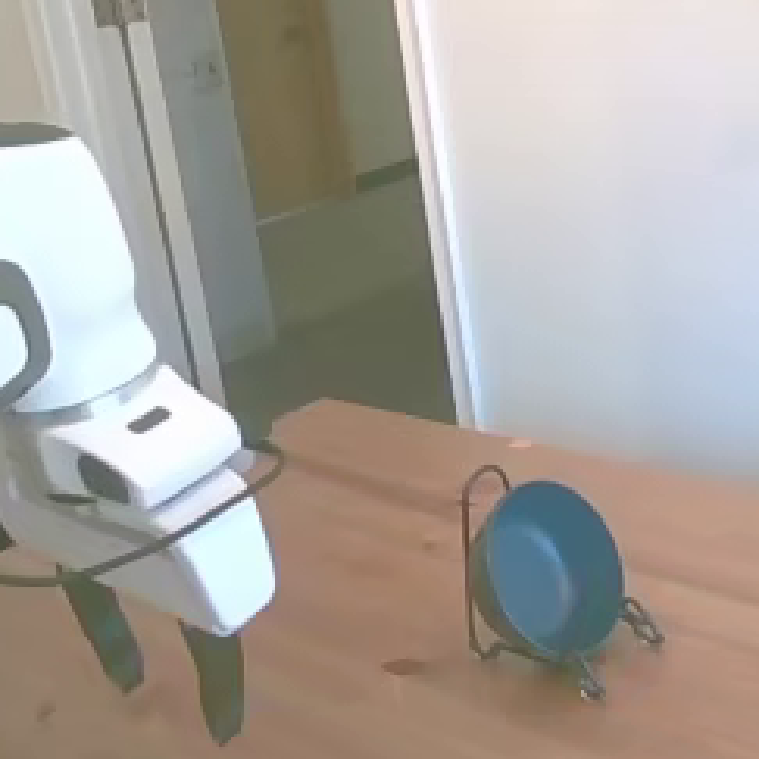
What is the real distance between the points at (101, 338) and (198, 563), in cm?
11.8
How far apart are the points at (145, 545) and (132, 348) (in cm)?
10.0
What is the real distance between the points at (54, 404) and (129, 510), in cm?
6.3
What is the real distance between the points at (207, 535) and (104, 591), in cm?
15.9
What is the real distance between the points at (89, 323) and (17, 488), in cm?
16.1
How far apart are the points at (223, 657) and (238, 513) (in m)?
0.104
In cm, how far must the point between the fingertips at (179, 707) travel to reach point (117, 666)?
4.6
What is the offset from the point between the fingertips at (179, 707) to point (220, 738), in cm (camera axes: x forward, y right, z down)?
-3.6, 3.2, 0.4
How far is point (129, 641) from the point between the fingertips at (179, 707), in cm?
5.0
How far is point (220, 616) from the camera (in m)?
0.603
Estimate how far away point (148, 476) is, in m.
0.576
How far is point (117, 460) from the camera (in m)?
0.583
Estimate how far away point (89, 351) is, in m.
0.595
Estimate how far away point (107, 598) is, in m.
0.714
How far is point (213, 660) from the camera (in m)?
0.654
